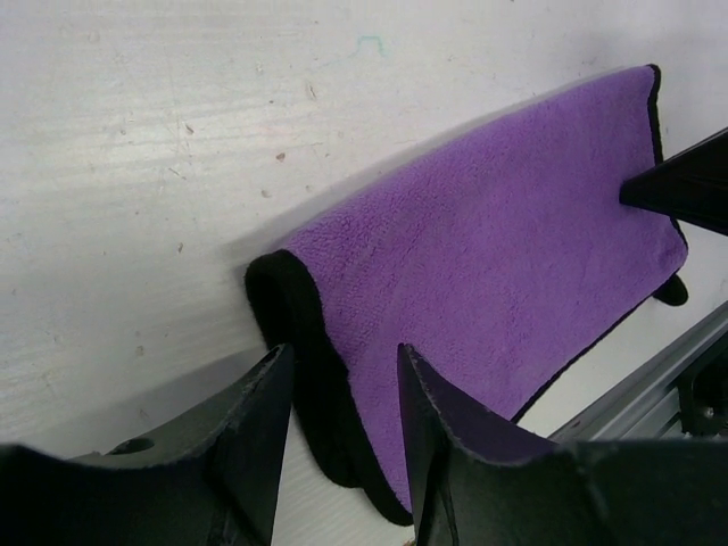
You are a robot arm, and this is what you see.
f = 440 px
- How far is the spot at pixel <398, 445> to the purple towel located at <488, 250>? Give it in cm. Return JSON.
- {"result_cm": 10.2}
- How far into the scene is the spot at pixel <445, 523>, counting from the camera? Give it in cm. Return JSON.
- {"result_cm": 6.8}
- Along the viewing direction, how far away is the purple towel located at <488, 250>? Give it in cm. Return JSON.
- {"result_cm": 22.0}
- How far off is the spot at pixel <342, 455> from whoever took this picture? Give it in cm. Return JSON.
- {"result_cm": 17.8}
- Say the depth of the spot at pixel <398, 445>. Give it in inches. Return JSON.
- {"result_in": 7.7}
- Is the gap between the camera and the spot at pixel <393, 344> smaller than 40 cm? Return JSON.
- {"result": true}
